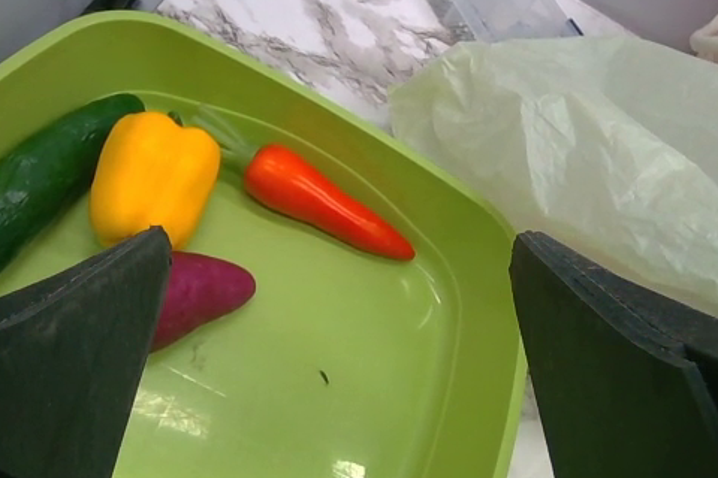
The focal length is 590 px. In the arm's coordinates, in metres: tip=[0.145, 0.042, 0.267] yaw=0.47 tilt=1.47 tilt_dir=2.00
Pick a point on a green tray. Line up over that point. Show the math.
Green tray: at (241, 435)
Spot straight below the gripper: (199, 425)
Error right in the picture ≈ 0.026 m
Error up in the picture ≈ -0.003 m
Picture right, in the arm's axes = (cos(yaw), sin(yaw)) = (cos(0.47), sin(0.47)) = (0.892, 0.453)
Picture up, in the arm's axes = (-sin(yaw), cos(yaw)) = (-0.453, 0.892)
Move = error right · picture right + error up · picture up = 0.026 · (0.892, 0.453) + (-0.003) · (-0.453, 0.892) = (0.025, 0.009) m
New position = tip + move = (0.145, 0.042) + (0.025, 0.009) = (0.170, 0.051) m
Distance to move = √(0.025² + 0.009²) = 0.027 m
Lined up before moving (within 0.02 m)? 0.027 ≥ 0.02, so no
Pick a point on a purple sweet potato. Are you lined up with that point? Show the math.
Purple sweet potato: at (208, 289)
Spot straight below the gripper: (199, 425)
Error right in the picture ≈ -0.010 m
Error up in the picture ≈ 0.070 m
Picture right, in the arm's axes = (cos(yaw), sin(yaw)) = (cos(0.47), sin(0.47)) = (0.892, 0.453)
Picture up, in the arm's axes = (-sin(yaw), cos(yaw)) = (-0.453, 0.892)
Move = error right · picture right + error up · picture up = -0.010 · (0.892, 0.453) + 0.070 · (-0.453, 0.892) = (-0.041, 0.058) m
New position = tip + move = (0.145, 0.042) + (-0.041, 0.058) = (0.104, 0.100) m
Distance to move = √((-0.041)² + 0.058²) = 0.071 m
Lined up (within 0.02 m)? 0.071 ≥ 0.02, so no
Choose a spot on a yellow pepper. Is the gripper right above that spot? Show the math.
Yellow pepper: at (159, 165)
Spot straight below the gripper: (199, 425)
Error right in the picture ≈ -0.053 m
Error up in the picture ≈ 0.130 m
Picture right, in the arm's axes = (cos(yaw), sin(yaw)) = (cos(0.47), sin(0.47)) = (0.892, 0.453)
Picture up, in the arm's axes = (-sin(yaw), cos(yaw)) = (-0.453, 0.892)
Move = error right · picture right + error up · picture up = -0.053 · (0.892, 0.453) + 0.130 · (-0.453, 0.892) = (-0.106, 0.092) m
New position = tip + move = (0.145, 0.042) + (-0.106, 0.092) = (0.039, 0.134) m
Distance to move = √((-0.106)² + 0.092²) = 0.140 m
Lined up (within 0.02 m)? 0.140 ≥ 0.02, so no
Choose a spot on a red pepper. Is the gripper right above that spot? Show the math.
Red pepper: at (281, 181)
Spot straight below the gripper: (199, 425)
Error right in the picture ≈ 0.029 m
Error up in the picture ≈ 0.158 m
Picture right, in the arm's axes = (cos(yaw), sin(yaw)) = (cos(0.47), sin(0.47)) = (0.892, 0.453)
Picture up, in the arm's axes = (-sin(yaw), cos(yaw)) = (-0.453, 0.892)
Move = error right · picture right + error up · picture up = 0.029 · (0.892, 0.453) + 0.158 · (-0.453, 0.892) = (-0.046, 0.154) m
New position = tip + move = (0.145, 0.042) + (-0.046, 0.154) = (0.099, 0.196) m
Distance to move = √((-0.046)² + 0.154²) = 0.161 m
Lined up (within 0.02 m)? 0.161 ≥ 0.02, so no
